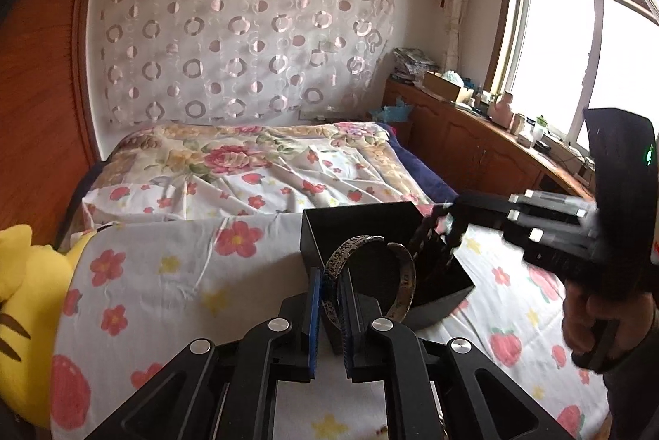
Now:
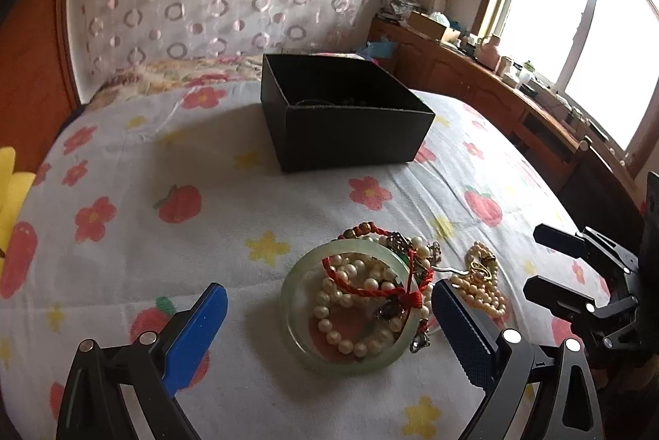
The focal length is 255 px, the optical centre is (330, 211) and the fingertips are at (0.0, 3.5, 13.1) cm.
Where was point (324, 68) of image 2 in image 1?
[356, 214]
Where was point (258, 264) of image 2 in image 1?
out of view
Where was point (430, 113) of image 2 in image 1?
[469, 287]
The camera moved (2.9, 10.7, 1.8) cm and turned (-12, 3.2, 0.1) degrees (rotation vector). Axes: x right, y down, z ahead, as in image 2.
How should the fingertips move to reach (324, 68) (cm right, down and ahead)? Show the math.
Match in image 1: (356, 214)
Lens distortion: too large to triangulate
Depth by eye ≈ 24.6 cm
Right of the camera ≈ -0.6 cm
Down from the camera ≈ -15.7 cm
From the fingertips = (right, down, depth) - fingertips = (-0.6, -15.7, 24.6) - (0.0, 3.5, 13.1) = (-0.6, -19.2, 11.5) cm
Between the fingers? no
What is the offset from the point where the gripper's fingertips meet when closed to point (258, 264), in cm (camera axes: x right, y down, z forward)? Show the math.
Match in image 1: out of view, so can't triangulate
Depth by eye ≈ 14.2 cm
Right of the camera ≈ -4.2 cm
Down from the camera ≈ 3.0 cm
From the fingertips = (right, down, depth) - fingertips = (-4.2, 3.0, 14.2) - (0.0, 3.5, 13.1) = (-4.2, -0.5, 1.1) cm
Between the fingers? maybe
